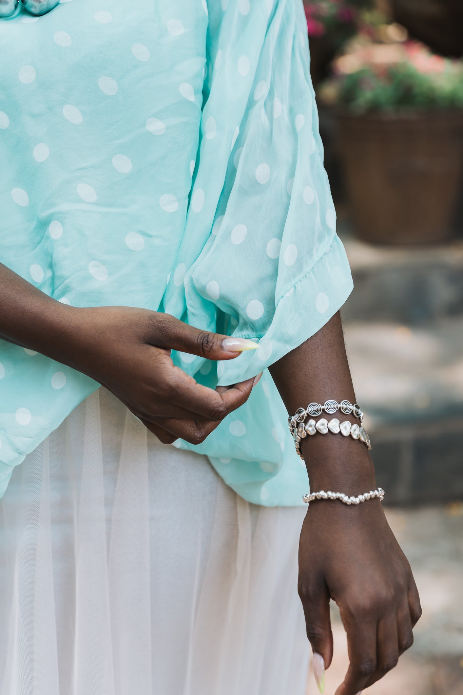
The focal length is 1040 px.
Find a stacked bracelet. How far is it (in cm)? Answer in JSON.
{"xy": [326, 425], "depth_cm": 81.1}
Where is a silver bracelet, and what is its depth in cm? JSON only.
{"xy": [344, 497], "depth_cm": 79.7}
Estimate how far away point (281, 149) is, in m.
0.841
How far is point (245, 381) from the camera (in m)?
0.836
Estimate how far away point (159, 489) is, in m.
0.919
